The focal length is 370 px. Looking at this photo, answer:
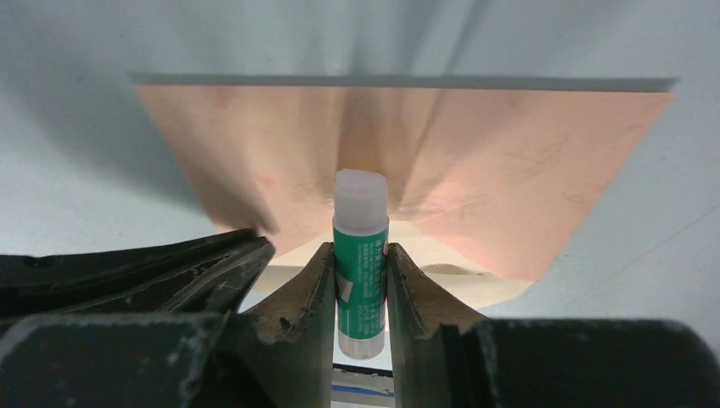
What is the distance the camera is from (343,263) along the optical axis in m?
0.13

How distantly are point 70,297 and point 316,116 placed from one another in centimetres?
9.3

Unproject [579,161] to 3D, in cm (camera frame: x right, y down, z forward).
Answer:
(7.5, -1.5, 12.6)

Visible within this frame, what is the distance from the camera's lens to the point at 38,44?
105 millimetres

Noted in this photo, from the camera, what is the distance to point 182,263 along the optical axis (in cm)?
13.8

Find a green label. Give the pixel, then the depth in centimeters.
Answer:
(361, 255), 12.4 centimeters

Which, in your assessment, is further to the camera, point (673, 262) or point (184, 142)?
point (673, 262)

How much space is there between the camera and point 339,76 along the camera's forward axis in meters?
0.11

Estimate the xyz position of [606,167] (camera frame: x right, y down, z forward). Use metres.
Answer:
(0.086, -0.013, 0.127)

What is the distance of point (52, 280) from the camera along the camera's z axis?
107 millimetres

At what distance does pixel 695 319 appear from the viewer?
0.22m

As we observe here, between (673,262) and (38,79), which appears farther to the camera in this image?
(673,262)

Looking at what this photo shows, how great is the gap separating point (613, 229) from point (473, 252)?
0.06m

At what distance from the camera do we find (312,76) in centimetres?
10.7

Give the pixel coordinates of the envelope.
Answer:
(509, 162)

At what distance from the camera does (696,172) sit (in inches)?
4.99

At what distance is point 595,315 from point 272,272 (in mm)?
198

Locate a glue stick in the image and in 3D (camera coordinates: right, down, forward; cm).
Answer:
(361, 213), at (0.0, 0.3, 11.8)

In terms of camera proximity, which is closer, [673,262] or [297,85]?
[297,85]

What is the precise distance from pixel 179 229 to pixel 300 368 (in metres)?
0.14
